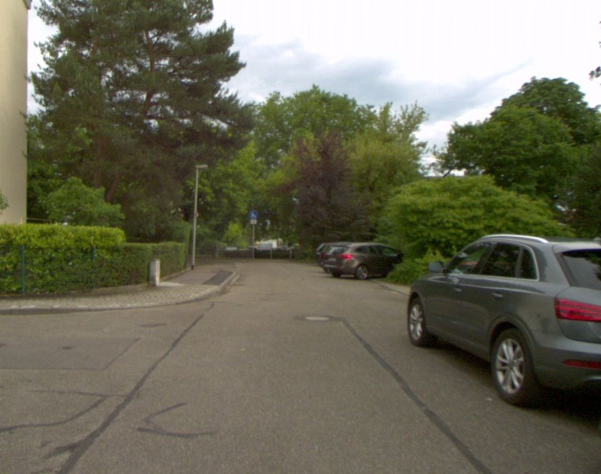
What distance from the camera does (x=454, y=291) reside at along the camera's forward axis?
6.62m

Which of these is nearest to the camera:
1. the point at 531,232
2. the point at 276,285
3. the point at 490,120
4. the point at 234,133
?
the point at 276,285

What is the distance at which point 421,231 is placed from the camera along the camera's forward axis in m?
20.2

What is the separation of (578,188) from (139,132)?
17734 millimetres

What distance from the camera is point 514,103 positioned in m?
46.7

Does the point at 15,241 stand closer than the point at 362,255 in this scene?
Yes

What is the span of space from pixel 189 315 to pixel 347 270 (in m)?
11.1

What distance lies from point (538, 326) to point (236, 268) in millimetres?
23733

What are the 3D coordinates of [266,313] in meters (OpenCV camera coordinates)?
(-0.84, 1.70, 11.51)

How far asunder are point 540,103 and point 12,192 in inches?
1590

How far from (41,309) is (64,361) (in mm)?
4681

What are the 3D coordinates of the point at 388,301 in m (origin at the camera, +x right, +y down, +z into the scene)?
(2.26, 1.79, 14.74)

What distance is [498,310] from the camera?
534 cm

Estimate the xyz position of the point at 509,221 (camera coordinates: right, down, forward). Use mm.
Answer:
(7165, -520, 19967)

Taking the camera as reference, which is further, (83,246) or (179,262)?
(179,262)

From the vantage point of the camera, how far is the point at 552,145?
3584cm

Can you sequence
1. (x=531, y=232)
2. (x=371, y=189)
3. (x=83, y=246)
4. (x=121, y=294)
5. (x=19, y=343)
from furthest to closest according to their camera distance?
(x=371, y=189) → (x=531, y=232) → (x=121, y=294) → (x=83, y=246) → (x=19, y=343)

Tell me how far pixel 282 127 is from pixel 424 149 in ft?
60.3

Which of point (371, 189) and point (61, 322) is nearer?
point (61, 322)

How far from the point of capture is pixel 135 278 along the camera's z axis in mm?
13343

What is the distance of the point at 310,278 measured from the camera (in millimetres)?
21989

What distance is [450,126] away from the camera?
37886 mm

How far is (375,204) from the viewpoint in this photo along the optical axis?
37296 millimetres
